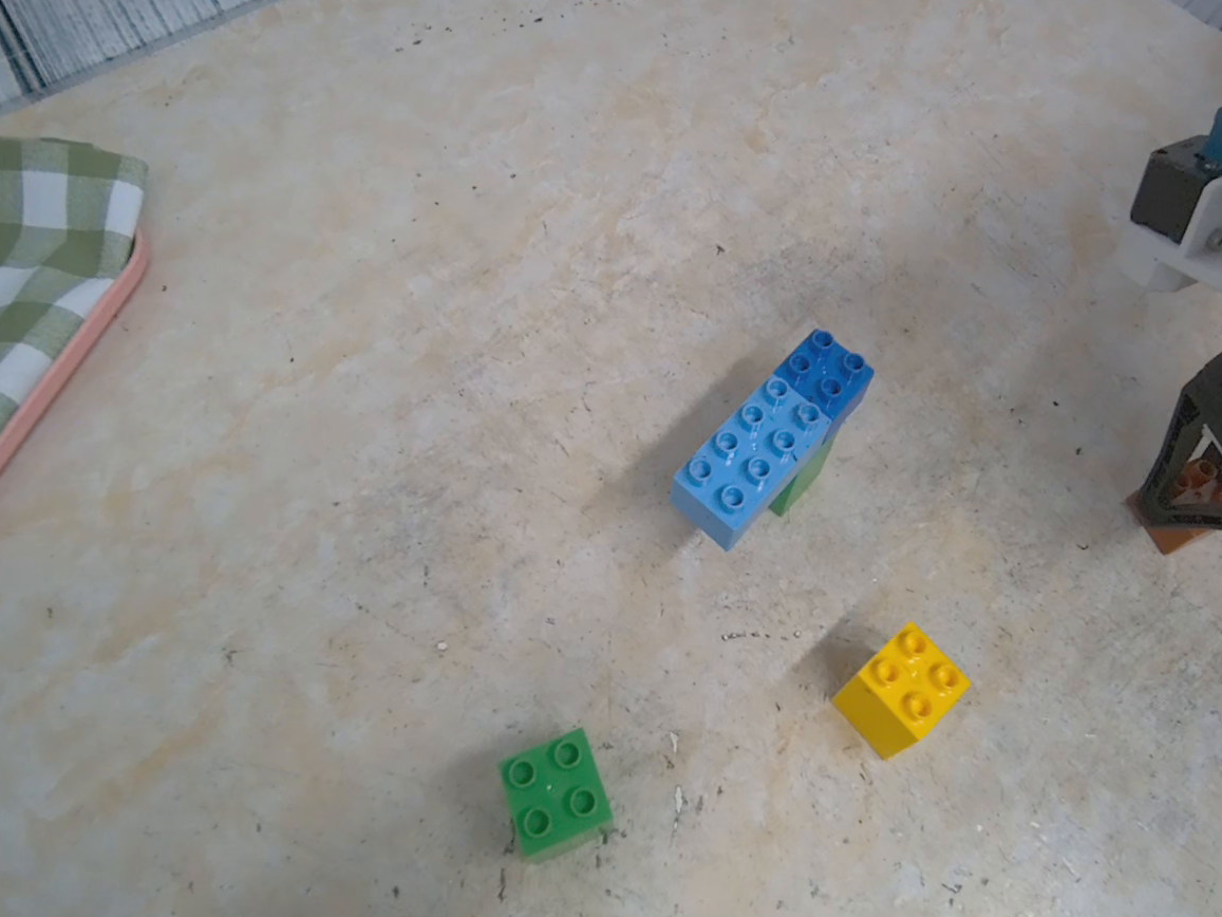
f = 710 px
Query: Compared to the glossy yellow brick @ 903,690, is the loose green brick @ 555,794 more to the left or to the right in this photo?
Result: Left.
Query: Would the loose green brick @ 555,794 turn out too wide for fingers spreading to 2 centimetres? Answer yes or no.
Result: Yes.
